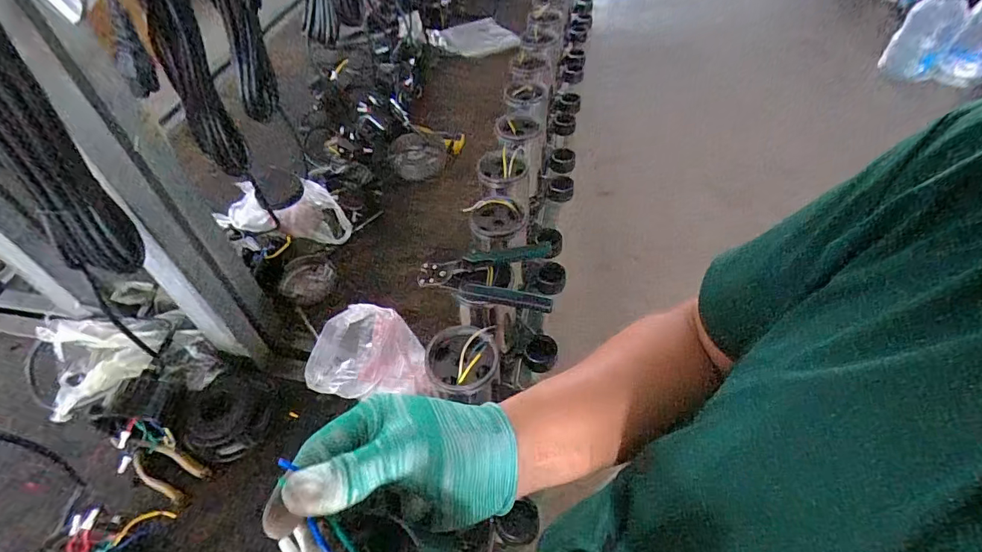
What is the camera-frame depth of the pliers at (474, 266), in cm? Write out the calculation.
Edge pixels: (418, 282), (551, 248)
Actual size parallel to the image plane ~ 18.4 cm
Size in the image = sqrt((551 - 418)**2 + (282 - 248)**2) = 137 px
Focal length ~ 470 px
Distance = focal length * actual size / size in the image = 470 * 18.4 / 137 = 63.1 cm
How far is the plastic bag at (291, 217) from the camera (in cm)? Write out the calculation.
Edge pixels: (212, 214), (351, 235)
Actual size parallel to the image plane ~ 26.0 cm
Size in the image = sqrt((351 - 212)**2 + (235 - 214)**2) = 141 px
Distance = focal length * actual size / size in the image = 470 * 26.0 / 141 = 86.7 cm
